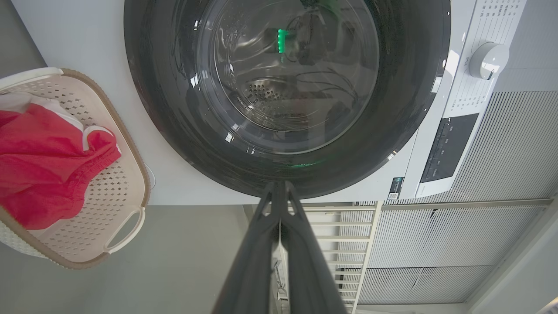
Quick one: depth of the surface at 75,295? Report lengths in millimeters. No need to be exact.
Approx. 469 mm.
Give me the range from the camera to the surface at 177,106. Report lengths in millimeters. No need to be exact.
Approx. 382 mm.
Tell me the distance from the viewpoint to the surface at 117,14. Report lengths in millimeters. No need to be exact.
Approx. 357 mm.
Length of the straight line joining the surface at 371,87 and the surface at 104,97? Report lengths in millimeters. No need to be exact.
Approx. 490 mm.
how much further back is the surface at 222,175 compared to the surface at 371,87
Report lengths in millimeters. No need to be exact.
Approx. 71 mm.
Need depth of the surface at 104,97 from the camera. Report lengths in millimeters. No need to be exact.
Approx. 380 mm.
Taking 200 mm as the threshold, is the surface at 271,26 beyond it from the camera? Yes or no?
Yes.
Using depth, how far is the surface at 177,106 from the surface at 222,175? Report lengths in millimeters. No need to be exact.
Approx. 157 mm.
